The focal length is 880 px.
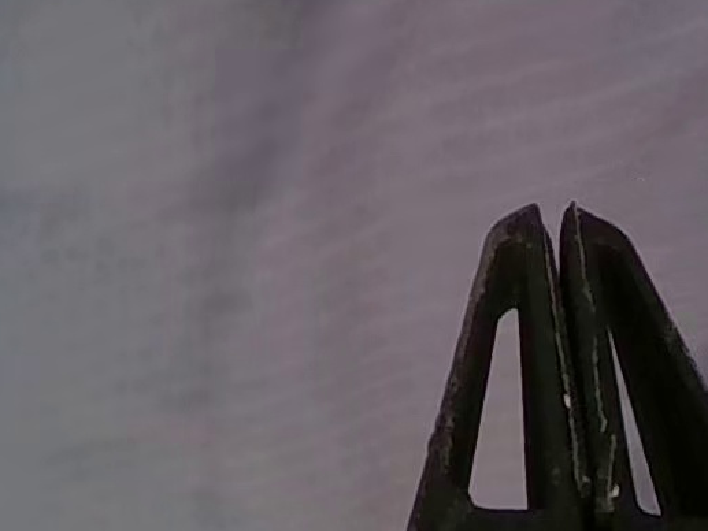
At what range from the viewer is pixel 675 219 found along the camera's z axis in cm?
16.1

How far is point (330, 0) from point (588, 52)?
4.9cm

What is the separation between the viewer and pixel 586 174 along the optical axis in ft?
0.534

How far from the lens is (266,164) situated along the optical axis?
0.182 meters

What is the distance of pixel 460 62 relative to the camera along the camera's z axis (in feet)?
0.527

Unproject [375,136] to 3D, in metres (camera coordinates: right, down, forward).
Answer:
(0.005, -0.026, 0.172)

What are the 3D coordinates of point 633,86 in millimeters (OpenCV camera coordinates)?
(51, -33, 153)

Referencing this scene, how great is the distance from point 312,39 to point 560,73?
48 millimetres

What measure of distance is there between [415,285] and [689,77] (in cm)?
6.9

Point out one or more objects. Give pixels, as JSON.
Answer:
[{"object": "bed cover", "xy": [148, 223]}]

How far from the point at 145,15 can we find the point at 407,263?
0.071 metres

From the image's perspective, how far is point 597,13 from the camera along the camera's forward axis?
0.149 metres

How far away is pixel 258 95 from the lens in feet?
0.579

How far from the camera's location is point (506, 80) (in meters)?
0.160

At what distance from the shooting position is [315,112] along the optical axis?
0.174 meters
